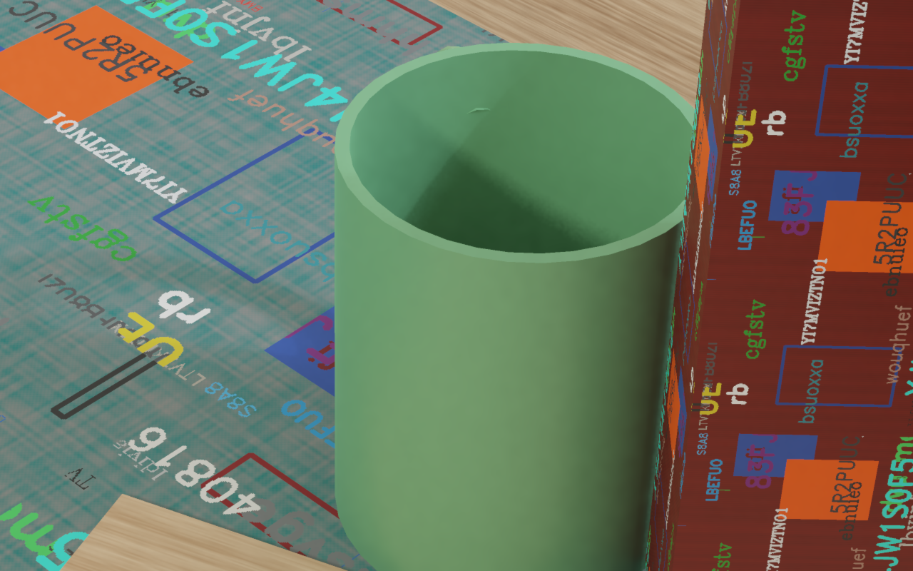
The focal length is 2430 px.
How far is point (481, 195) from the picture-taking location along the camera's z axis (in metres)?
0.544

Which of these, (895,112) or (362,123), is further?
(362,123)

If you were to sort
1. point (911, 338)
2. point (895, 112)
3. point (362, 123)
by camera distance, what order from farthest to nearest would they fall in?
point (362, 123)
point (911, 338)
point (895, 112)

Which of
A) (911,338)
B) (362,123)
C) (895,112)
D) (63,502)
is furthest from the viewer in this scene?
(63,502)

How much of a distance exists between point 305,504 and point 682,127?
0.404ft

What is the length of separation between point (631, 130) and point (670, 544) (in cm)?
9.4

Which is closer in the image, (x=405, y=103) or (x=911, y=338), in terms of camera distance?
(x=911, y=338)

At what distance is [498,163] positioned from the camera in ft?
1.769

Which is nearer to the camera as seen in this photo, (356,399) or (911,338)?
(911,338)

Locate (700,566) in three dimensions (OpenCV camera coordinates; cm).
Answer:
(4.8, 5.5, 47.8)

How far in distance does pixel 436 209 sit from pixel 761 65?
149 mm

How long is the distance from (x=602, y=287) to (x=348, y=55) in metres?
0.240

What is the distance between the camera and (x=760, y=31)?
0.401 metres

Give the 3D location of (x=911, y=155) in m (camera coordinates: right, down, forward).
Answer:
(0.078, -0.022, 0.416)

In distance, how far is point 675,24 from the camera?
199.3 cm

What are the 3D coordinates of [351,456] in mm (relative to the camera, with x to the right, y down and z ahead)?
(-23, 37, 522)

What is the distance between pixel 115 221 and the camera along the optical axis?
0.628 m

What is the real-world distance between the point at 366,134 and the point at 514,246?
6.0 centimetres

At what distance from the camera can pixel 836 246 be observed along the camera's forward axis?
429mm

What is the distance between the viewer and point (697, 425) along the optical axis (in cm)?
45.5

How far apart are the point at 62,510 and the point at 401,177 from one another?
0.107 metres

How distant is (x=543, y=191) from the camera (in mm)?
543

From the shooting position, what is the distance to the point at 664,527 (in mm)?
495
